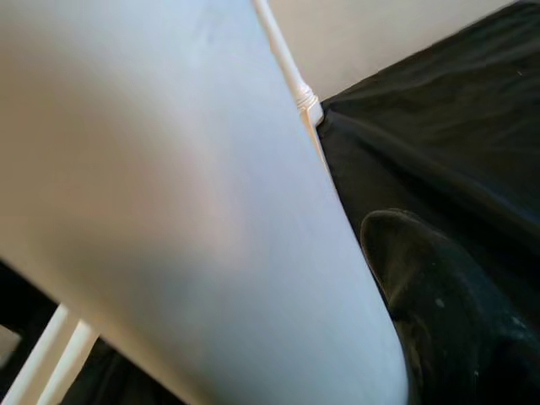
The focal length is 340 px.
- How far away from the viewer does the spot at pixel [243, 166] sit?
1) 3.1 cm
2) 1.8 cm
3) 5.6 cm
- 3)
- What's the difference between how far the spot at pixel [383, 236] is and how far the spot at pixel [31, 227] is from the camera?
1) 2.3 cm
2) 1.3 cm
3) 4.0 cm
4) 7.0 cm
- 3)
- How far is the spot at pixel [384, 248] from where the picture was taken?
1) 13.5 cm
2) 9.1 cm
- 2)
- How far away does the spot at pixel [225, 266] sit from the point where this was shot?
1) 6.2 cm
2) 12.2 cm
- 1)
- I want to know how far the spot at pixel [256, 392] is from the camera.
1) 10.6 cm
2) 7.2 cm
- 2)
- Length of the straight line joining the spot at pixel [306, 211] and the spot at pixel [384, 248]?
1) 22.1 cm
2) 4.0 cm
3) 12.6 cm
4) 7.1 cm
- 2)
